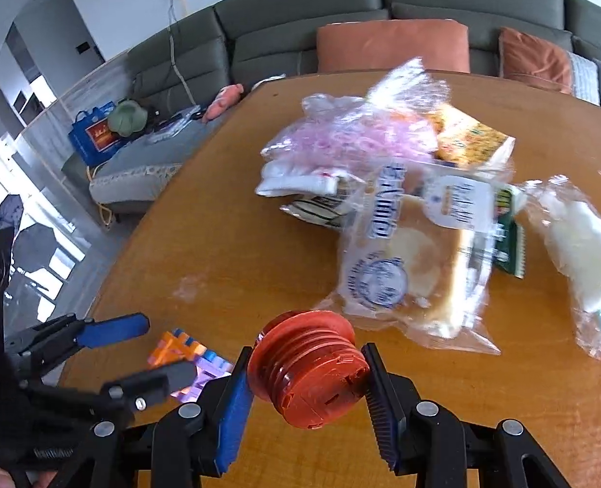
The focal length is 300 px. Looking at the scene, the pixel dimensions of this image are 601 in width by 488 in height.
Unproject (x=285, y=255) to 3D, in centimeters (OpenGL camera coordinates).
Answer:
(-1.2, -0.9, -23.7)

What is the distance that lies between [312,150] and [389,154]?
0.200ft

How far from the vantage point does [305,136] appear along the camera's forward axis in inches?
8.82

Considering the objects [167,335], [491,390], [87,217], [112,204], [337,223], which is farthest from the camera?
[87,217]

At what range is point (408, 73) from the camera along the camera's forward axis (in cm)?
20.9

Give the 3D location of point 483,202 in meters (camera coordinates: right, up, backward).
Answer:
(0.095, 0.025, -0.133)

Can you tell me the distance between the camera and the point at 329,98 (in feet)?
1.051

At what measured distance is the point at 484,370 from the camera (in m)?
0.140

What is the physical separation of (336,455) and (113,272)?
0.302 metres

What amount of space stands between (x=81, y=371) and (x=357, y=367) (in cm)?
28.8

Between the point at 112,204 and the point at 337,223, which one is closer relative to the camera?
the point at 337,223

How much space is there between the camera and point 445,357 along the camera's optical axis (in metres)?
0.154

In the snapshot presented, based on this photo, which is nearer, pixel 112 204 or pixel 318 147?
pixel 318 147

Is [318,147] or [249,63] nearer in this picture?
[318,147]

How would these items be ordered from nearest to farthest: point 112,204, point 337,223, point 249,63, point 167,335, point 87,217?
point 167,335 < point 337,223 < point 249,63 < point 112,204 < point 87,217

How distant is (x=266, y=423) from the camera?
15.6 centimetres

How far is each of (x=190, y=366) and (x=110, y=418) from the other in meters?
0.054

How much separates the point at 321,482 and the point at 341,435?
32 mm

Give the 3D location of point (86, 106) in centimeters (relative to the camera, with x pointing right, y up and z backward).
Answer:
(-135.8, 93.5, -137.3)

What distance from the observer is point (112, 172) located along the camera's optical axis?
123.3 centimetres

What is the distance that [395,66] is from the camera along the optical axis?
0.830 m

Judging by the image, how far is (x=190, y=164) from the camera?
394 mm

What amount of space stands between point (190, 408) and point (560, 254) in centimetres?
24.1
